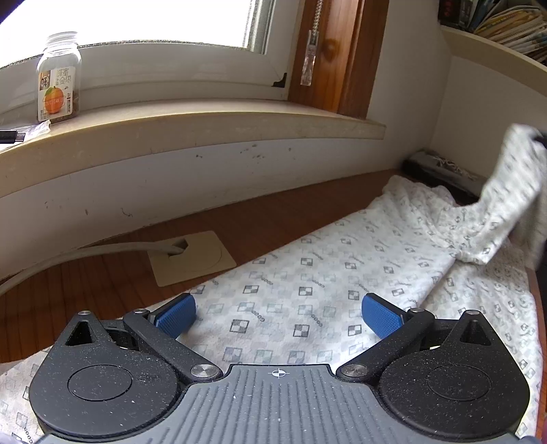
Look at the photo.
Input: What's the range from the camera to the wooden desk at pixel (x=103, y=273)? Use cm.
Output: 16.8 centimeters or so.
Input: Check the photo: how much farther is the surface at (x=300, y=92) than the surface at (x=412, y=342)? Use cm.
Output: The surface at (x=300, y=92) sits 29.0 centimeters further back.
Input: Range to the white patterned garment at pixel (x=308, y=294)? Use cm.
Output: 17.9 centimeters.
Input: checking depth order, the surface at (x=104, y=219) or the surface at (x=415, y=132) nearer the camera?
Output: It looks like the surface at (x=104, y=219) is nearer.
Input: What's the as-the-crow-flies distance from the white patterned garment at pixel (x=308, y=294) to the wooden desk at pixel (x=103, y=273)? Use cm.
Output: Somewhere around 16.2 centimeters.
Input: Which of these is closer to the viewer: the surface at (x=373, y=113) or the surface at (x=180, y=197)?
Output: The surface at (x=180, y=197) is closest.
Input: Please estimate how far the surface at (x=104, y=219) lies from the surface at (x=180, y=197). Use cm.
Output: Around 8.0 centimeters, point to point.
